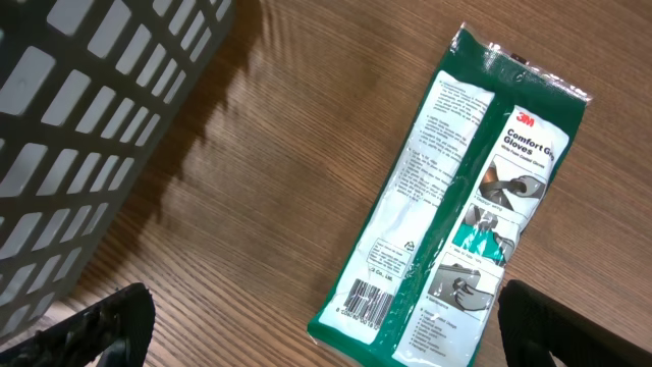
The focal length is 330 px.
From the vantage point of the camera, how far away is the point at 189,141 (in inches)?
11.28

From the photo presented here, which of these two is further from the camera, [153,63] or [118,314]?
[153,63]

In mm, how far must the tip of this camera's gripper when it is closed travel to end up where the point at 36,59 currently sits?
134

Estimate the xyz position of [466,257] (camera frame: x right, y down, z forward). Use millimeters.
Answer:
(116, 61, 276)

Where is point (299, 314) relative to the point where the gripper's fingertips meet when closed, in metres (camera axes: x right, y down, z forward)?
(-0.024, 0.077, 0.186)

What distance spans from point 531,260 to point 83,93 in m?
0.344

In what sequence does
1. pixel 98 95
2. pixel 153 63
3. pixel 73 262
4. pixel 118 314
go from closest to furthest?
1. pixel 118 314
2. pixel 98 95
3. pixel 153 63
4. pixel 73 262

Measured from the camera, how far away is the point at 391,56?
0.299 m

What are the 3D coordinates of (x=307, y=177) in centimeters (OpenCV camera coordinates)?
(-1.8, -0.6, 28.9)

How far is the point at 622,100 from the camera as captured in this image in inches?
12.03

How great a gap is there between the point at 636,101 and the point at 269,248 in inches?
14.32

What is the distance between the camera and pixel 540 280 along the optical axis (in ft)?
0.955

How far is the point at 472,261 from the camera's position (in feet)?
0.903

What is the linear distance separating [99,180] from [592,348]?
0.803ft

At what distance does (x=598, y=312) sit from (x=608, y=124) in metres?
0.171

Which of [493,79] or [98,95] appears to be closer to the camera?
[98,95]

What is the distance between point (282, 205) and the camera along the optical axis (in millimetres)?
286

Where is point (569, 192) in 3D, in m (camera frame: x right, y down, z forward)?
(0.220, 0.007, 0.298)

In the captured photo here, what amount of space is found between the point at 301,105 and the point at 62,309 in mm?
265

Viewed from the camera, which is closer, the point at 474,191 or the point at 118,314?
the point at 118,314

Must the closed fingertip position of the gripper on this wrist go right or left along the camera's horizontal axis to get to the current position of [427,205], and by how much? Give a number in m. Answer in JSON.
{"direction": "right", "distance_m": 0.085}

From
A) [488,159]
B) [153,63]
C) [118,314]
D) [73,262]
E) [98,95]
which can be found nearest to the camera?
[118,314]

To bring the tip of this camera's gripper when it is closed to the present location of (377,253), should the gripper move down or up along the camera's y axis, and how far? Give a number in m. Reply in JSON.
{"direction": "down", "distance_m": 0.023}

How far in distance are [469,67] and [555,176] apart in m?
0.127

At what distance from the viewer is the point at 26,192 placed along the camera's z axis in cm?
15.0

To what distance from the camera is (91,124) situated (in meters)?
0.167

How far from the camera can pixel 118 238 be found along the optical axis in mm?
279
